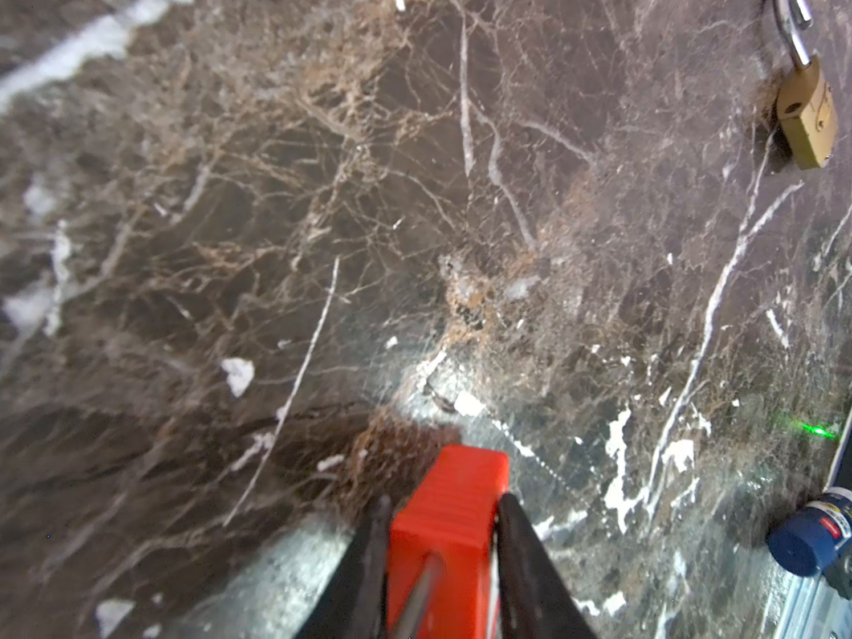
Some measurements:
How far off are the gripper fingertips from the brass padlock, in cm? Round it. Just the number.
29
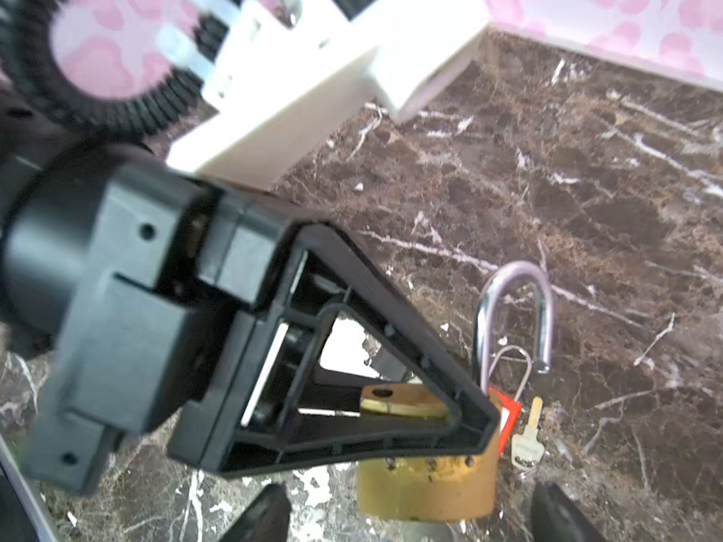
How far off are the gripper fingertips from the key, in cm? Round it. Just the number.
22
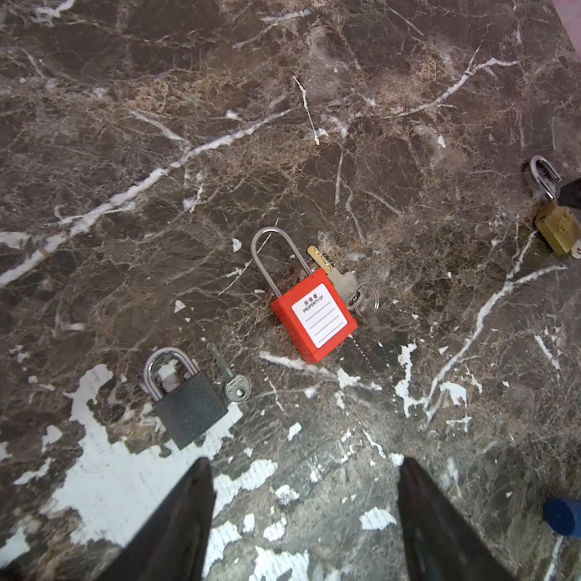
How far off are the gripper fingertips from the small key at (236, 382), in cm? Round it. Just the number.
12
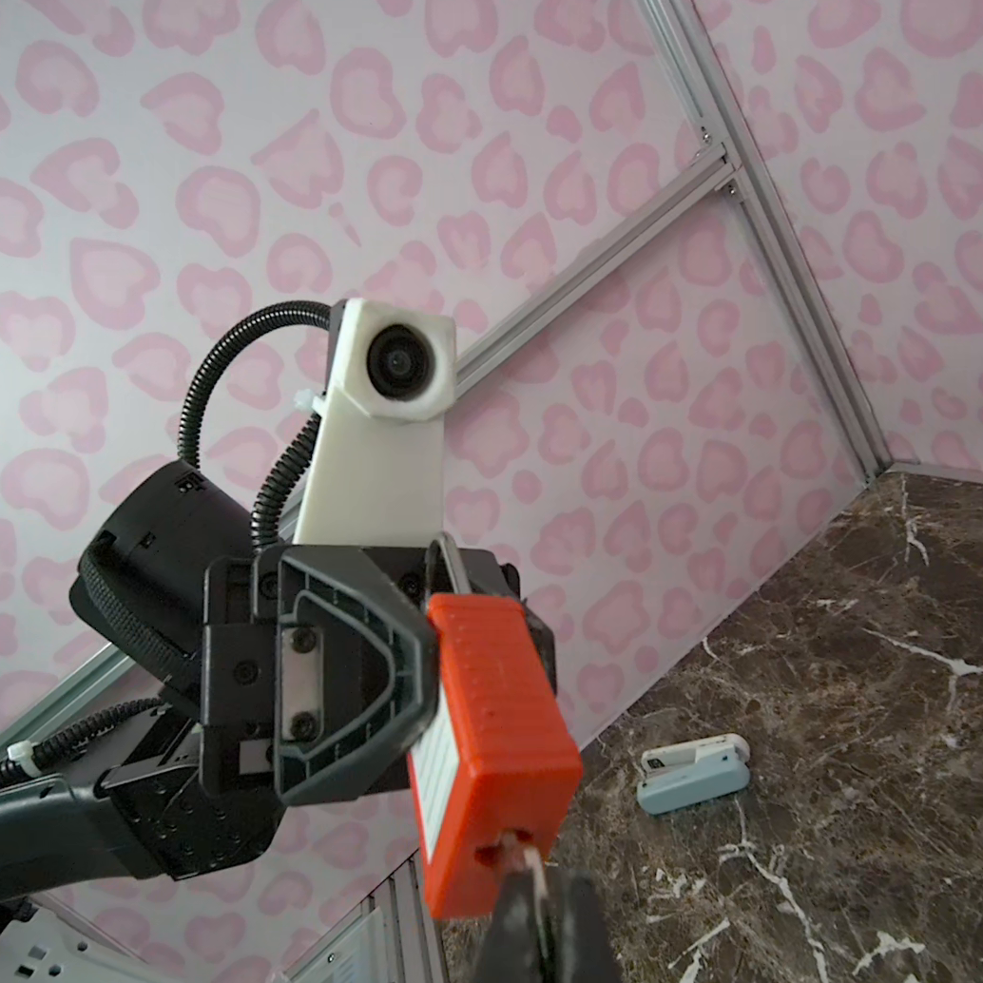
How far off are the gripper fingertips from the white label at (433, 754), in cm? Round it. Just the number.
4
